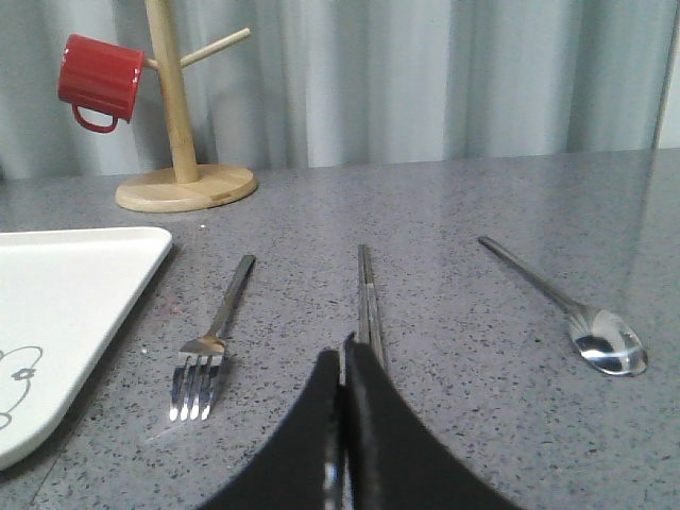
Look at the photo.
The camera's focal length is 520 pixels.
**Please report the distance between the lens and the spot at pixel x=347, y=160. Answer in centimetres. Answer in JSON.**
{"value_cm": 67.3}

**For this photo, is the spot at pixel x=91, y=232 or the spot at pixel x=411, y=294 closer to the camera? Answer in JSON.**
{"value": "spot at pixel x=411, y=294"}

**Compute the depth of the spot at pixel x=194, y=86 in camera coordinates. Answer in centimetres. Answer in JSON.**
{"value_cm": 63.3}

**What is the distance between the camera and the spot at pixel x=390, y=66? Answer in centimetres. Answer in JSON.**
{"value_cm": 63.4}

